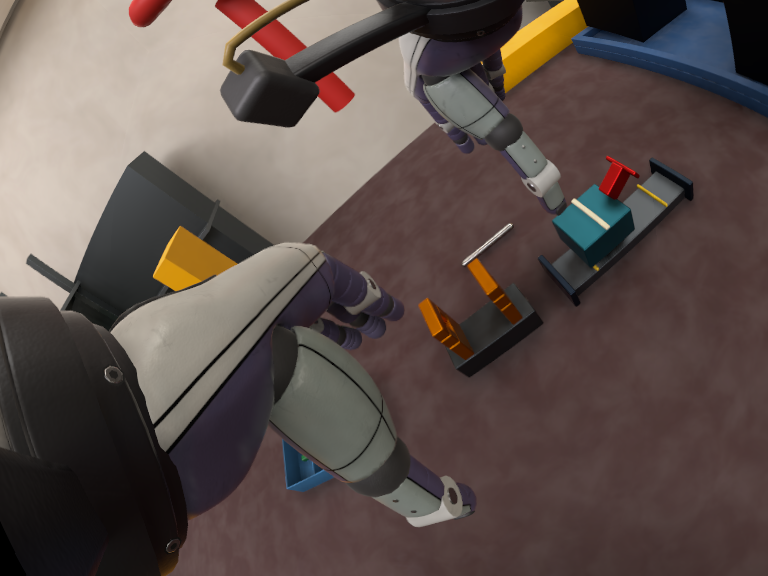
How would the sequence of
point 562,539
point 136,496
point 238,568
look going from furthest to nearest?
point 238,568 > point 562,539 > point 136,496

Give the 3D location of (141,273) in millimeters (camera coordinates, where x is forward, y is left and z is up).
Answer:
(1659, 1382, 83)

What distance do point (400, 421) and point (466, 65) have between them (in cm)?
40.5

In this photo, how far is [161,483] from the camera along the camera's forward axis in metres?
0.04

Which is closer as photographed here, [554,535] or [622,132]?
[554,535]

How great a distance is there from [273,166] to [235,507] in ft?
5.98

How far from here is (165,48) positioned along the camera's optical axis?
1295 millimetres

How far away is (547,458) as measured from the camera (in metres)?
0.29

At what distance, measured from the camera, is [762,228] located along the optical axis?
0.21 meters

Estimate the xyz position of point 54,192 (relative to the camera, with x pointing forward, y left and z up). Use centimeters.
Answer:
(151.6, 218.1, 63.2)

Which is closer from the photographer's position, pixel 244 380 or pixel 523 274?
pixel 244 380

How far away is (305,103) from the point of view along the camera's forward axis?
0.319 ft

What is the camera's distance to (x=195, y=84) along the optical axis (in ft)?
4.86

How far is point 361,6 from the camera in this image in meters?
1.44

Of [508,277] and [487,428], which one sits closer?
[487,428]

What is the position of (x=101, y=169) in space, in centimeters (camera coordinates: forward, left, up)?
(157.1, 174.1, 73.0)

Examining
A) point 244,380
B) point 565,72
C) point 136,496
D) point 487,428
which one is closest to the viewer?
point 136,496

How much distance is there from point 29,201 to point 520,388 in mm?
2911

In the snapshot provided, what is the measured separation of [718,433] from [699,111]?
0.44 m

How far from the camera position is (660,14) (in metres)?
0.37

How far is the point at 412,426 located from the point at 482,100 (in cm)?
37.5

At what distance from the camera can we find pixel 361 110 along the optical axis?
1829 mm

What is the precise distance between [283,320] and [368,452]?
4.2cm
